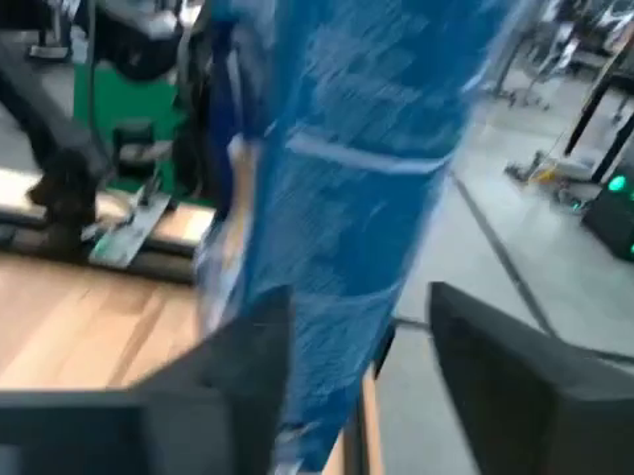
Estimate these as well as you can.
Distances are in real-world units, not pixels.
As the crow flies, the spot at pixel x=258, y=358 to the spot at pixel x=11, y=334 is nineteen inches.
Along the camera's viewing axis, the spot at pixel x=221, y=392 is two inches out.
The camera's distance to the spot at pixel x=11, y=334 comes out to seventeen inches.
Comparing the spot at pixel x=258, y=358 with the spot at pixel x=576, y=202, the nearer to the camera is the spot at pixel x=258, y=358.
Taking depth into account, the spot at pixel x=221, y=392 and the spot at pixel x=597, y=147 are two hundred six inches apart.
